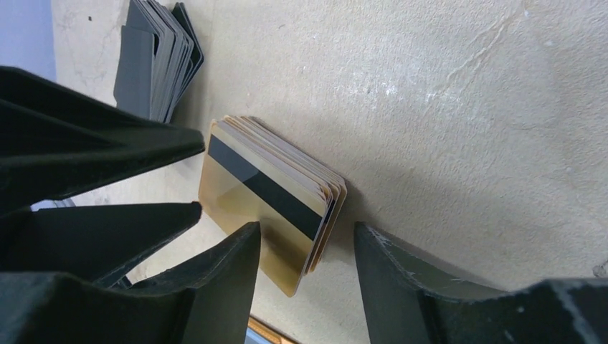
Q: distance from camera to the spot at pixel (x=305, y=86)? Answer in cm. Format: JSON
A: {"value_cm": 16.4}
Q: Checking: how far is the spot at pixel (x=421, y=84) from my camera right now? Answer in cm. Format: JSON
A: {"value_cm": 12.5}
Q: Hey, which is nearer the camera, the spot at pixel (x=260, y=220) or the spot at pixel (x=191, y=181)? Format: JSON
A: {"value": "spot at pixel (x=260, y=220)"}
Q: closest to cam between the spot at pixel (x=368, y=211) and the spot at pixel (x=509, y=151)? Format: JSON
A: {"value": "spot at pixel (x=509, y=151)"}
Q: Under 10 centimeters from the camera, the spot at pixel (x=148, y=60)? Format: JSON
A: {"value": false}
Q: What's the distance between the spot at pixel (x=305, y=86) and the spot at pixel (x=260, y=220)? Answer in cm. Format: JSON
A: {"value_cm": 7.3}
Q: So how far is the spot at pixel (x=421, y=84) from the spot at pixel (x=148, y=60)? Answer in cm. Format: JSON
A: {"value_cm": 17.8}
